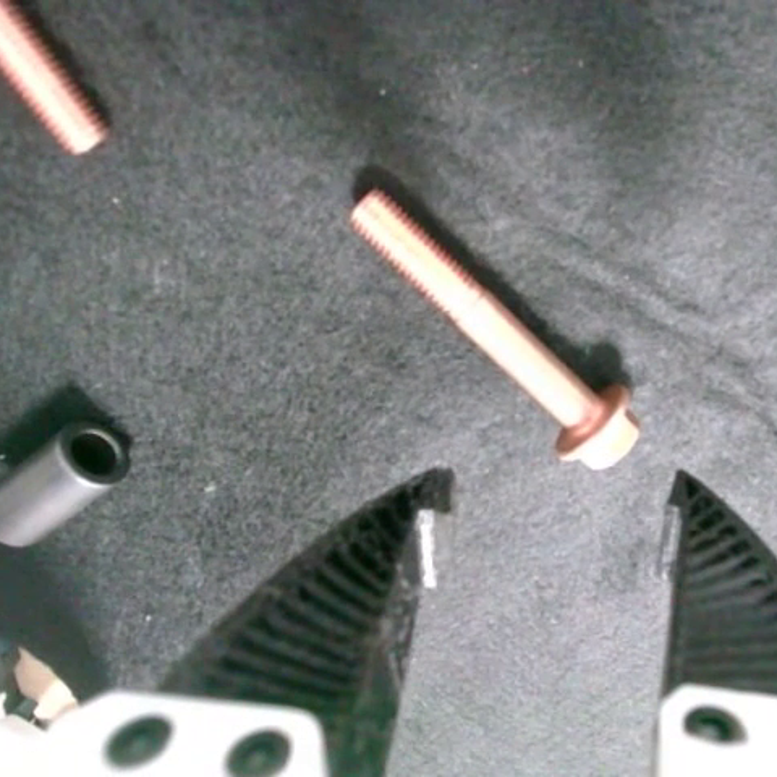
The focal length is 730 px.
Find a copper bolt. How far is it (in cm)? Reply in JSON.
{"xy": [497, 332], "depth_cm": 15.8}
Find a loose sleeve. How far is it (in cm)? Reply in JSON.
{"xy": [52, 481], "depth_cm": 18.2}
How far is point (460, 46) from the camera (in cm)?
13.7
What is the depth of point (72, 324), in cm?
16.7
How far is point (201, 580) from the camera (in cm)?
20.3
